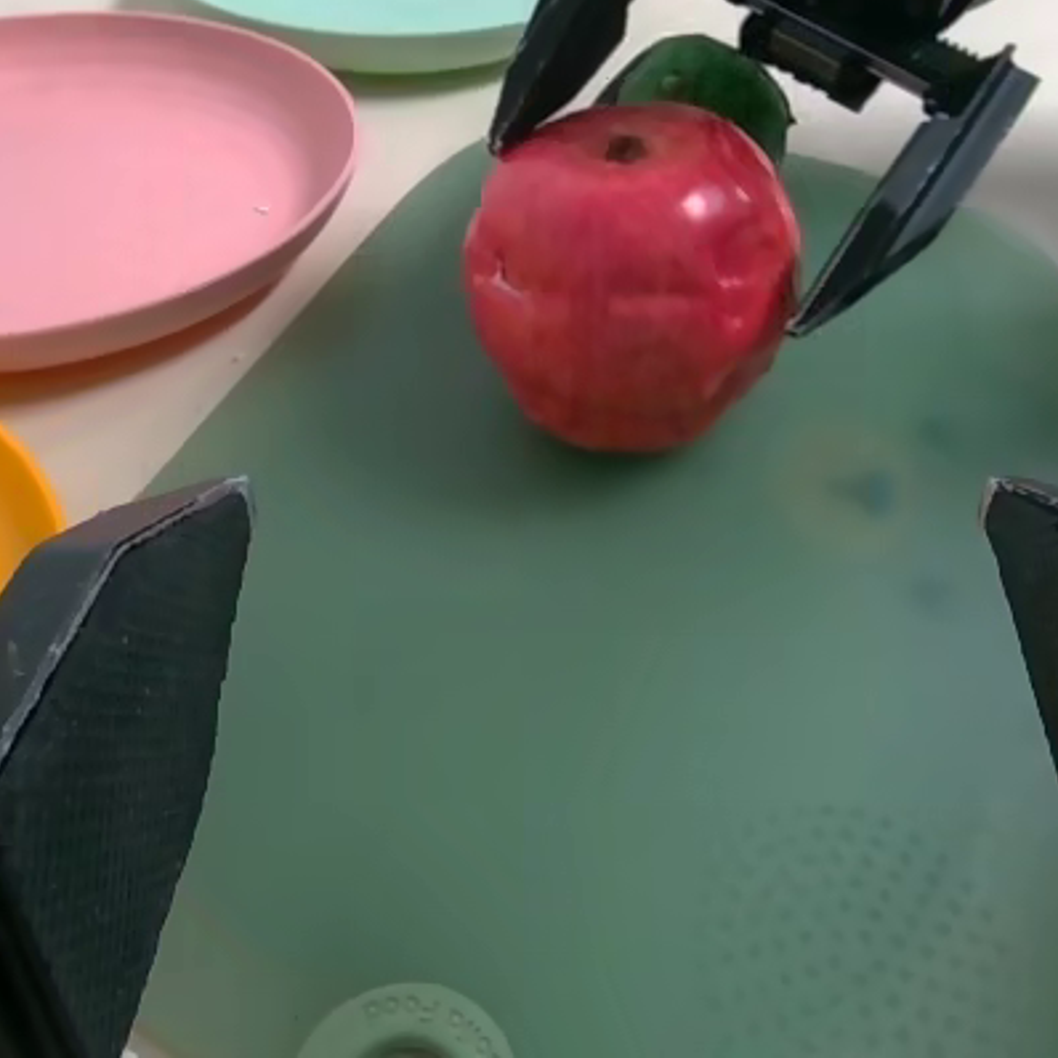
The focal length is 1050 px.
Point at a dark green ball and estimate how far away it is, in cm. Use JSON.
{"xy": [705, 78], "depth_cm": 27.2}
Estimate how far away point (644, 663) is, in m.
0.207
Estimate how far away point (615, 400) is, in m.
0.216
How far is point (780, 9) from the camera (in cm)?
24.7
